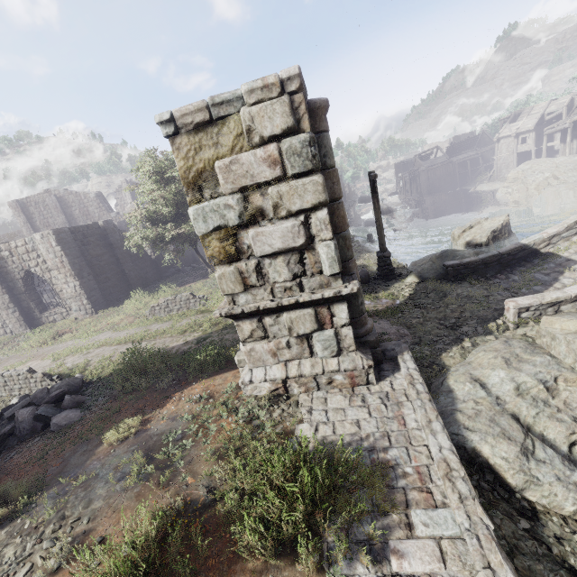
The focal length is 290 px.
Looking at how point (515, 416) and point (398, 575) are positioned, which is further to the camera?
point (515, 416)

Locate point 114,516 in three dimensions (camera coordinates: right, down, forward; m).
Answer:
(-2.76, 3.60, 4.57)

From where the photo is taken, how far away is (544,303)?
24.1 feet

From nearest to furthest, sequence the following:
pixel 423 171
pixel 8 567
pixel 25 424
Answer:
pixel 8 567 → pixel 25 424 → pixel 423 171

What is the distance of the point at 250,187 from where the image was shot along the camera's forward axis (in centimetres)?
524

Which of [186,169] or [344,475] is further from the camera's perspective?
[186,169]

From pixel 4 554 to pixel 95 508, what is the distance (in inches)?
49.9

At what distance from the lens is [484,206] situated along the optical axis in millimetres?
37906

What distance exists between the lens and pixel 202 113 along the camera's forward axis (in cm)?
487

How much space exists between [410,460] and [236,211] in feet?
16.8

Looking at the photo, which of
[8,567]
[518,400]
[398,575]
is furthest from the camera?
[518,400]

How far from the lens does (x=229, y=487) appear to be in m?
4.56

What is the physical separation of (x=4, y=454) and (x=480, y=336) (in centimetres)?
1247

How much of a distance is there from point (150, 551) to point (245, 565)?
123 cm

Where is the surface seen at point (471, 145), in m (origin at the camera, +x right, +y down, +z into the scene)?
(41.26, -32.13, 64.88)

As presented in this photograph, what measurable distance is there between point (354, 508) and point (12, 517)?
19.4 feet

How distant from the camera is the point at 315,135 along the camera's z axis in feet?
17.8

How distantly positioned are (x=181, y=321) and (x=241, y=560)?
10.2 m

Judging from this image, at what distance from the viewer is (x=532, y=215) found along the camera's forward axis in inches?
1043

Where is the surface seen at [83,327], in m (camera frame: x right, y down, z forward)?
(-11.84, 2.26, 16.66)

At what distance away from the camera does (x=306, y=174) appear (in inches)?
200

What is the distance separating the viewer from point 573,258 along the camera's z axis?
948 cm

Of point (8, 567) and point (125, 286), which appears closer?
point (8, 567)
